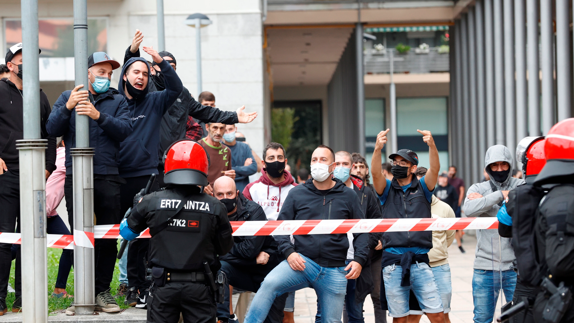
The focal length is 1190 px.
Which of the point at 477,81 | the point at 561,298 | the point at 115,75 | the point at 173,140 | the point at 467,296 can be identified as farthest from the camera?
the point at 477,81

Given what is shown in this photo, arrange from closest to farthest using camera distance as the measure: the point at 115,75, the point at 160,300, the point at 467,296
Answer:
the point at 160,300, the point at 467,296, the point at 115,75

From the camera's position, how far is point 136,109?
11.0 m

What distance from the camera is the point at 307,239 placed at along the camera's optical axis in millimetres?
10484

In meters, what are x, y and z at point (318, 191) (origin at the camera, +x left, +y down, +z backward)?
(-0.29, 0.27, -10.82)

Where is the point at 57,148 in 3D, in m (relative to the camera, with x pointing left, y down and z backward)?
(2.69, -0.15, -13.98)

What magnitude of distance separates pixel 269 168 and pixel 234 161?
4611 mm

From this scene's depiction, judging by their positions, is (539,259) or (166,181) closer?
(539,259)

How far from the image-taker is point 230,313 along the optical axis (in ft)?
40.2

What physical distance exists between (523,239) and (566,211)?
0.72m

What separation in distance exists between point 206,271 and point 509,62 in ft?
82.3

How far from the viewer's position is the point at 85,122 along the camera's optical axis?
10126 millimetres

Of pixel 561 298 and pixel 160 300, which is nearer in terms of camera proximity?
pixel 561 298

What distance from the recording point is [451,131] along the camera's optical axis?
1663 inches

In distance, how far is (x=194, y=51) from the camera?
32090 mm

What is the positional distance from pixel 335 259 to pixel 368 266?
4.17ft

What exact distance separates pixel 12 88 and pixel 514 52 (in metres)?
24.2

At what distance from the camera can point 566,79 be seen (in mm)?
26828

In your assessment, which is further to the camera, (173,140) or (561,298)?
(173,140)

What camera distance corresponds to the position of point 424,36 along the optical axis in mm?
75618

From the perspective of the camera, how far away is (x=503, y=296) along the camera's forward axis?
11201 mm

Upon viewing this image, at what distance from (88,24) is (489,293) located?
75.1 ft

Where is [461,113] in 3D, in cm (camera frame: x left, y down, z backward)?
(-588, -161, -4009)
